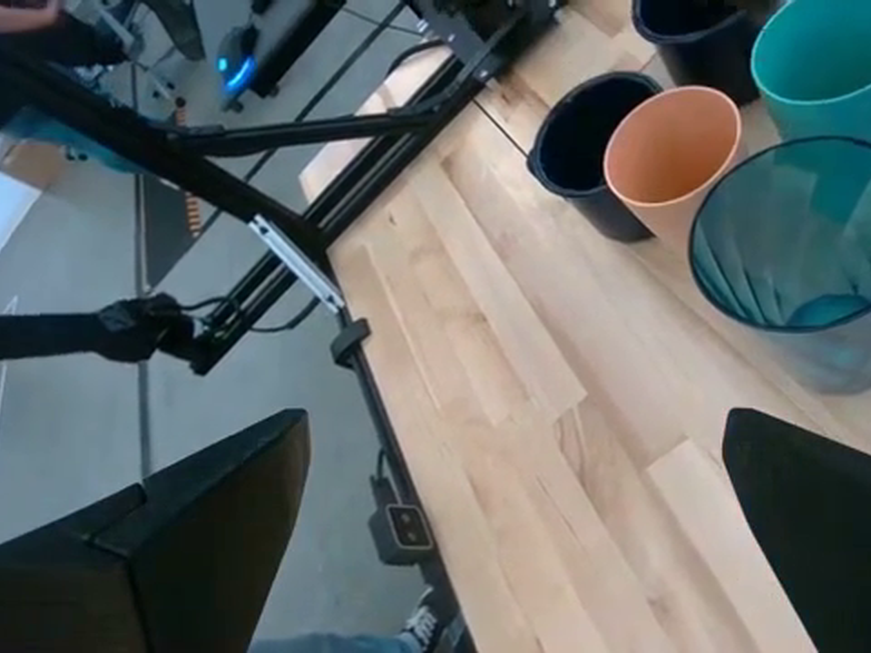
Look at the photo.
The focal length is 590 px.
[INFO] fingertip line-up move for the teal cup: 203 mm to the right and 81 mm up.
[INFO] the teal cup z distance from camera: 339 mm.
